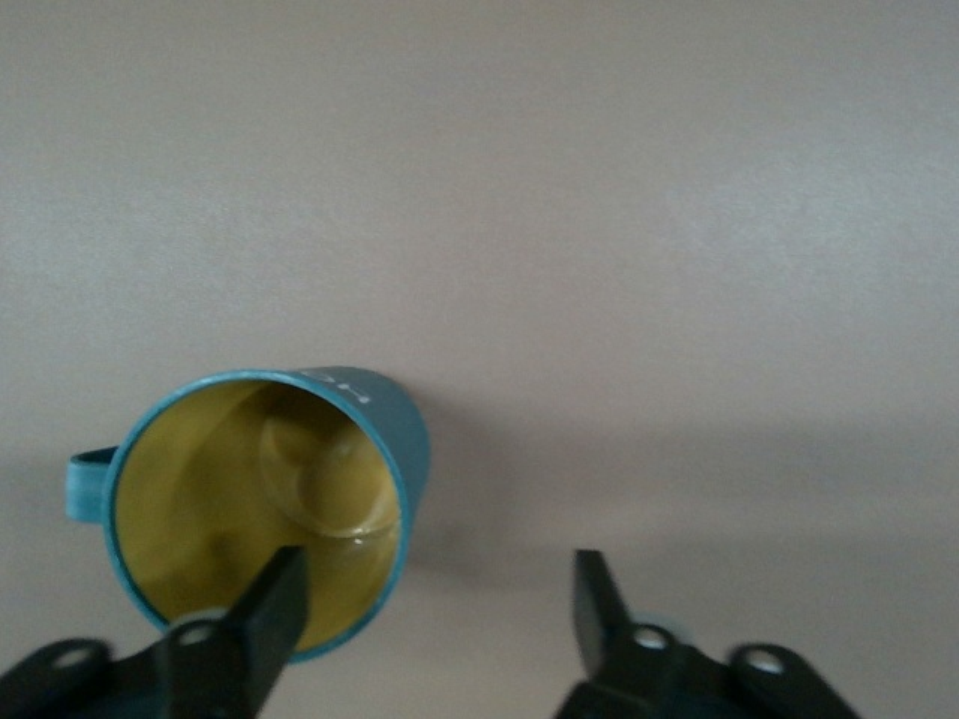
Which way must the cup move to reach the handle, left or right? left
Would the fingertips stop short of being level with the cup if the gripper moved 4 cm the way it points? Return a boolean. True
